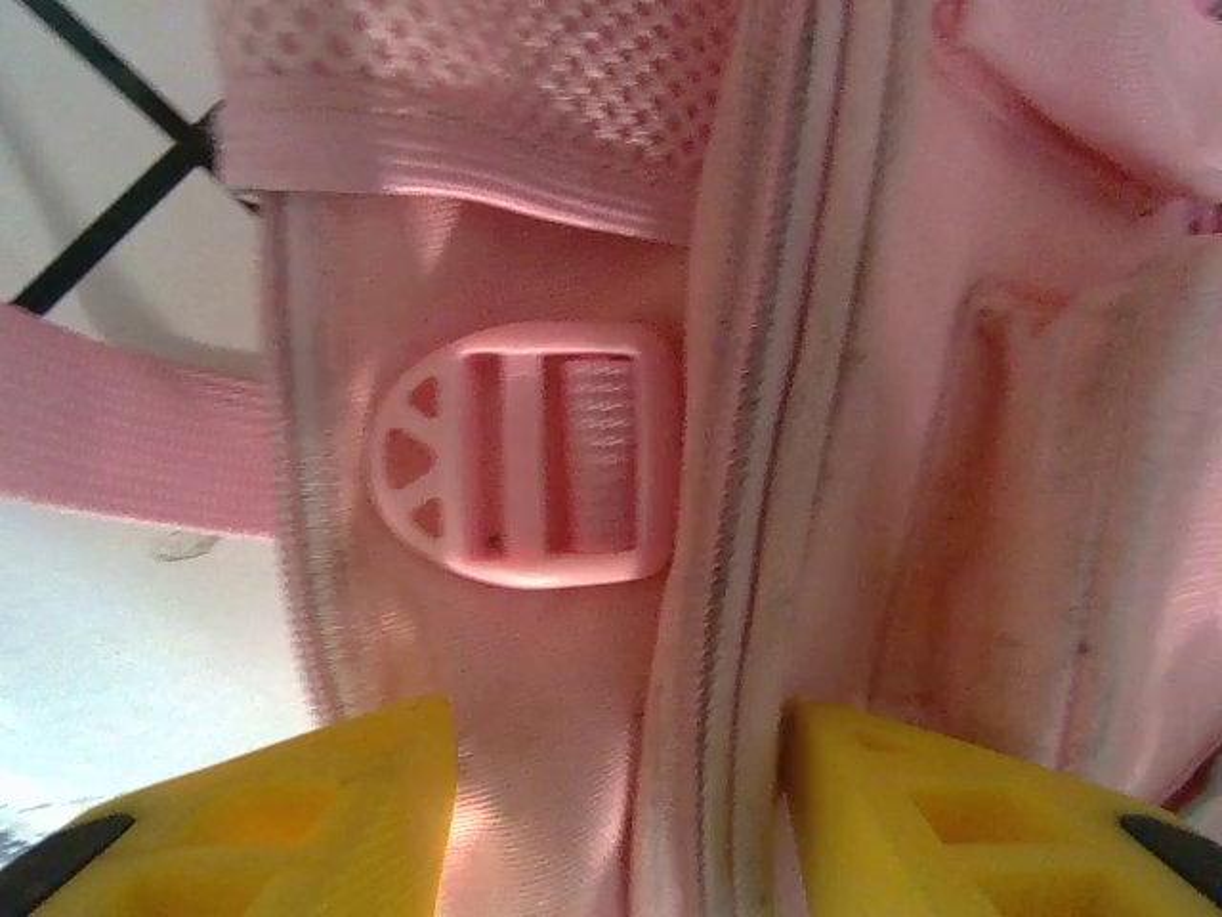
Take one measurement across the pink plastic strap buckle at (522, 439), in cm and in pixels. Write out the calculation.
True size ≈ 3.0 cm
Opposite edges: (522, 323), (522, 589)
Size in pixels = 589 - 323 = 266 px
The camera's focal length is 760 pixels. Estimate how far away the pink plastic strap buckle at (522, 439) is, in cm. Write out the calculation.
Depth = focal length · true size / size in pixels = 760 · 3.0 / 266 = 8.6 cm
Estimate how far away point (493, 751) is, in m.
0.092
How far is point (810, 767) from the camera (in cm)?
8.4
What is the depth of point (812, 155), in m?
0.075
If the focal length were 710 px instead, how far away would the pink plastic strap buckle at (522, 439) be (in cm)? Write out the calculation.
Depth = focal length · true size / size in pixels = 710 · 3.0 / 266 = 8.0 cm
